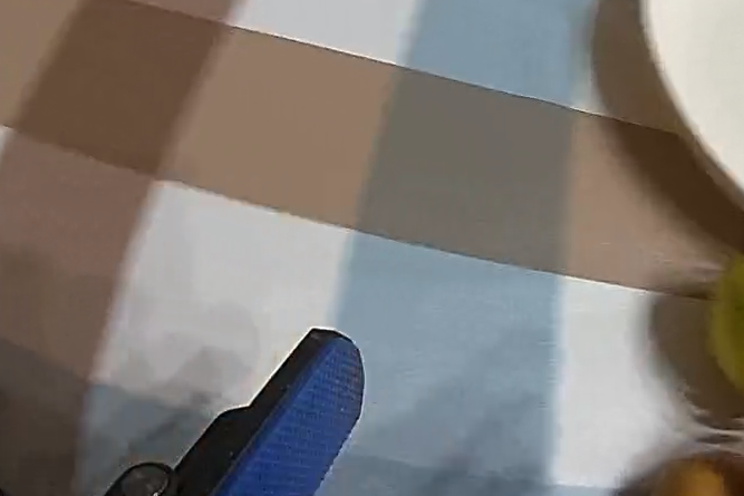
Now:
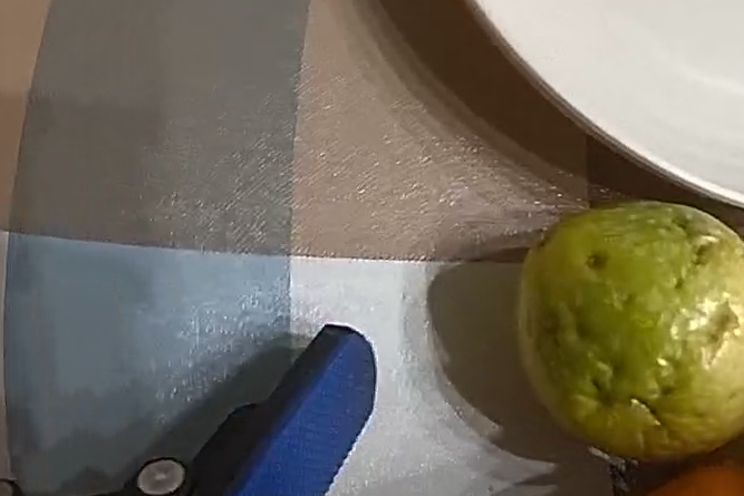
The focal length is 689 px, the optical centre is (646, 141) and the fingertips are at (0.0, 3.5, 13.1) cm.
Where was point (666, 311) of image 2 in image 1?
out of view
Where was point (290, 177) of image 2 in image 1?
[559, 224]
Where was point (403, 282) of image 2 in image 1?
[632, 303]
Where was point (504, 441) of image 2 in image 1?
[694, 413]
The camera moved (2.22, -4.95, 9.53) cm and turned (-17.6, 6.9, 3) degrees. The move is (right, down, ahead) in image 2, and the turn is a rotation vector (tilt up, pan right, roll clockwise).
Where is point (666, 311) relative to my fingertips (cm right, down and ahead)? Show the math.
Match in image 1: out of view, so can't triangulate
Estimated depth ≈ 12.3 cm
Right of the camera = (x - centre x) · depth / focal length = (666 - 646) · 12.3 / 689 = 0.4 cm
Down from the camera = (y - centre y) · depth / focal length = (311 - 141) · 12.3 / 689 = 3.0 cm
Offset = (right, down, depth) - fingertips = (0.4, 3.0, 12.3) - (0.0, 3.5, 13.1) = (0.4, -0.5, -0.8) cm
Between the fingers? yes
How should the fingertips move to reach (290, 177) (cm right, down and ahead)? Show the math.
Match in image 1: (559, 224)
Lens distortion: too large to triangulate
Estimated depth ≈ 14.2 cm
Right of the camera ≈ -8.1 cm
Down from the camera ≈ 0.8 cm
Offset = (right, down, depth) - fingertips = (-8.1, 0.8, 14.2) - (0.0, 3.5, 13.1) = (-8.1, -2.7, 1.1) cm
Between the fingers? no
